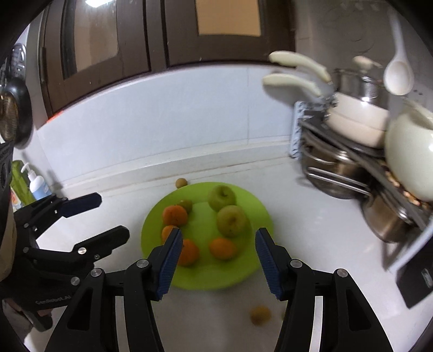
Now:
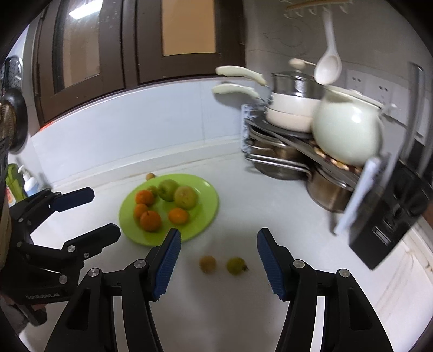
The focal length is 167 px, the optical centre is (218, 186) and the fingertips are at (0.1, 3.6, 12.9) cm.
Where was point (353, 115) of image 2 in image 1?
[431, 144]
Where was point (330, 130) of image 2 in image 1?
[410, 157]
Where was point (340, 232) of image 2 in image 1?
[394, 269]
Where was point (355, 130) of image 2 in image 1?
[431, 161]
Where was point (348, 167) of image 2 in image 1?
[419, 203]
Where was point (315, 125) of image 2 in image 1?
[390, 145]
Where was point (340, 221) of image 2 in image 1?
[399, 259]
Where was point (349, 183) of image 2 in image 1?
[414, 218]
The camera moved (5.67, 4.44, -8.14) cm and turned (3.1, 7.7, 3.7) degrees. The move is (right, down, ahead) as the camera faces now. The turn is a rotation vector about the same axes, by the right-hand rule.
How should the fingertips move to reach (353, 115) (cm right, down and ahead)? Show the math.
Same point in image 1: (431, 144)
Lens distortion: too large to triangulate
Depth ≈ 17.7 cm
Right of the camera ≈ 20.7 cm
Down from the camera ≈ -10.9 cm
Offset = (right, down, depth) - fingertips = (20.7, -10.9, 17.7) - (0.1, 3.6, 12.9) = (20.6, -14.5, 4.8) cm
Between the fingers? no
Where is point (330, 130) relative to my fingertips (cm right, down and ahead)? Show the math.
Same point in image 1: (410, 157)
Lens distortion: too large to triangulate
Depth ≈ 22.1 cm
Right of the camera ≈ 18.5 cm
Down from the camera ≈ -9.3 cm
Offset = (right, down, depth) - fingertips = (18.5, -9.3, 22.1) - (0.1, 3.6, 12.9) = (18.4, -12.9, 9.2) cm
Between the fingers? no
